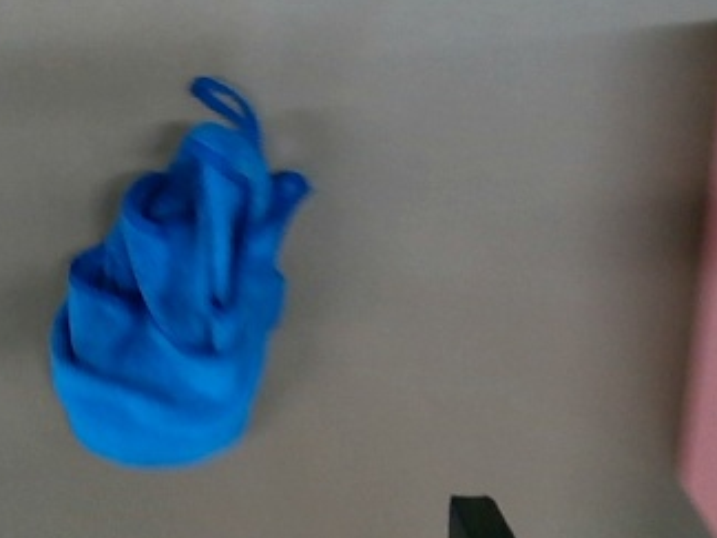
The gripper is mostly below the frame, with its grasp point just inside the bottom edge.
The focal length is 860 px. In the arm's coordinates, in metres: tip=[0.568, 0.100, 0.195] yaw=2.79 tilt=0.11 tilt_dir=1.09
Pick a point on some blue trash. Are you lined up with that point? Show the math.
Blue trash: pixel (171, 311)
Going straight down, the gripper lands at: (224, 272)
Gap right in the image: about -0.019 m
Gap up in the image: about -0.017 m
Image right, in the arm's axes = (cos(yaw), sin(yaw)) = (cos(2.79), sin(2.79)) = (-0.939, 0.344)
Image up, in the arm's axes = (-sin(yaw), cos(yaw)) = (-0.344, -0.939)
Move = gap right * image right + gap up * image up = -0.019 * (-0.939, 0.344) + (-0.017) * (-0.344, -0.939) = (0.024, 0.009) m
Goal = tip + move = (0.568, 0.100) + (0.024, 0.009) = (0.592, 0.109) m
Distance to move = sqrt(0.024^2 + 0.009^2) = 0.026 m
Lined up (within 0.02 m)? 0.026 >= 0.02, so no
